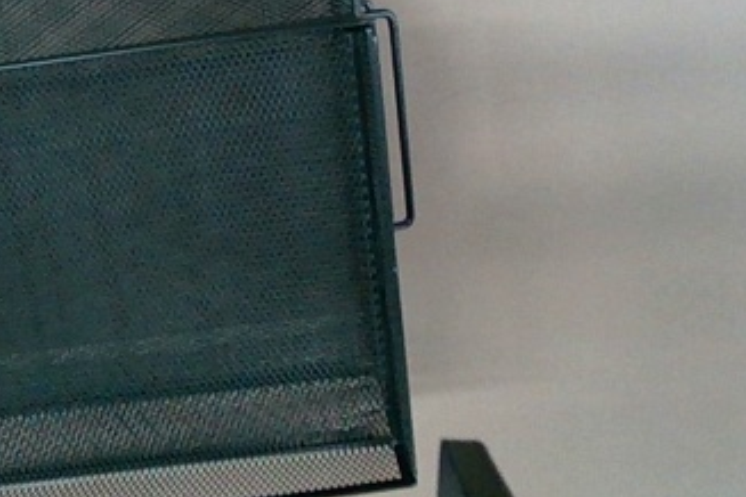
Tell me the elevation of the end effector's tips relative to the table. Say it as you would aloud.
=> thirty-three centimetres
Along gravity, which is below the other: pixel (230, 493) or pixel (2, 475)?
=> pixel (2, 475)
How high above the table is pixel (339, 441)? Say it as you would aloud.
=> twelve centimetres
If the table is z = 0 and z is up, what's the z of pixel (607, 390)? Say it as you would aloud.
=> zero centimetres
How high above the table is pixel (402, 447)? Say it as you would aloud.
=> thirteen centimetres
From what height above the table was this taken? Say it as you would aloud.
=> forty-eight centimetres
